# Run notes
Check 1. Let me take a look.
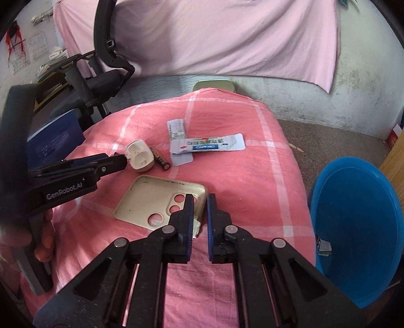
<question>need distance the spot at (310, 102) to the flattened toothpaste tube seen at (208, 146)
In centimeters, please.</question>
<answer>109.5 cm</answer>
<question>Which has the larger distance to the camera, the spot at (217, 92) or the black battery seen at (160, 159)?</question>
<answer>That's the spot at (217, 92).</answer>
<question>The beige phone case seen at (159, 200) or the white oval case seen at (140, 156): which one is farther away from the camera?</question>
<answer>That would be the white oval case.</answer>
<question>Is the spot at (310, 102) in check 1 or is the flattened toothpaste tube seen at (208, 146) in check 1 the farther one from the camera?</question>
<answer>Farther: the spot at (310, 102) in check 1</answer>
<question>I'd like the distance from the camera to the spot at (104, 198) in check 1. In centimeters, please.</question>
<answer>About 13.8 cm from the camera.</answer>
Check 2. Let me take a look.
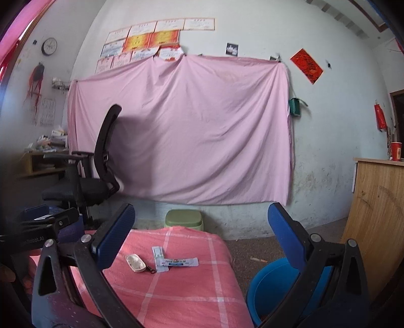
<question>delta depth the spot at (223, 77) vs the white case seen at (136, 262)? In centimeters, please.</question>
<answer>78.5 cm behind.</answer>
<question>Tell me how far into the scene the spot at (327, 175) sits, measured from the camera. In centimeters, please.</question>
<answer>107.6 cm from the camera.</answer>
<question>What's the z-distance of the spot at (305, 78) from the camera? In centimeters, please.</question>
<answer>103.4 cm.</answer>
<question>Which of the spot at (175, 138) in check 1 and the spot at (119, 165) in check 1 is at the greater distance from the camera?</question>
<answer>That would be the spot at (175, 138) in check 1.</answer>
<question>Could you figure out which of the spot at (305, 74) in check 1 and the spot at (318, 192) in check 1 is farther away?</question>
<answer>The spot at (305, 74) in check 1 is the more distant one.</answer>
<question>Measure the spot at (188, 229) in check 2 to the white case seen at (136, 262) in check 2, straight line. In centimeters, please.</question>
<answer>18.3 cm or so.</answer>
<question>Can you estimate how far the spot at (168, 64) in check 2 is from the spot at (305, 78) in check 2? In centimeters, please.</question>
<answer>It comes to 122.1 cm.</answer>
